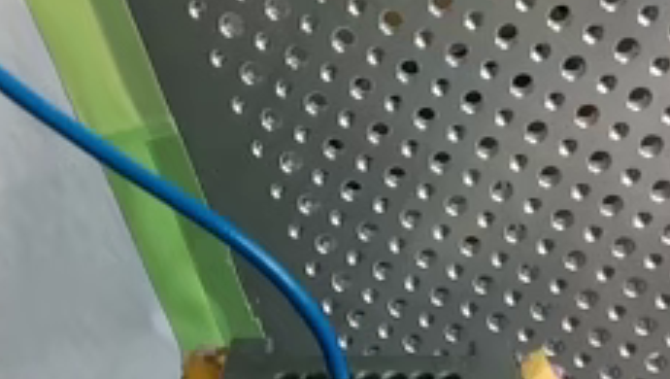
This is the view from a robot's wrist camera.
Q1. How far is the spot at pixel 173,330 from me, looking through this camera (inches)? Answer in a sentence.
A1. The spot at pixel 173,330 has a depth from the camera of 16 inches.

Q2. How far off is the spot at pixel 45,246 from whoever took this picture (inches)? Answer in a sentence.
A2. From the lens, the spot at pixel 45,246 is about 16 inches away.

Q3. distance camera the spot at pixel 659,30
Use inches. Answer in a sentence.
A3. In this image, the depth of the spot at pixel 659,30 is roughly 13 inches.

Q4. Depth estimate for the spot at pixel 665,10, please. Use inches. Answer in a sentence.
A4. Looking through the camera, the spot at pixel 665,10 is about 13 inches away.

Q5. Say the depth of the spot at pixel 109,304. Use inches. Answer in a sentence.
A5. The spot at pixel 109,304 lies at roughly 17 inches from the camera.

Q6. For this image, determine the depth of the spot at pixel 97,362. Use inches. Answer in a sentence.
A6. In camera coordinates, the spot at pixel 97,362 has a depth of 17 inches.

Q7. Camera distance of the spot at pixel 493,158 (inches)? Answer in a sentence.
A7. The range from the camera to the spot at pixel 493,158 is 14 inches.

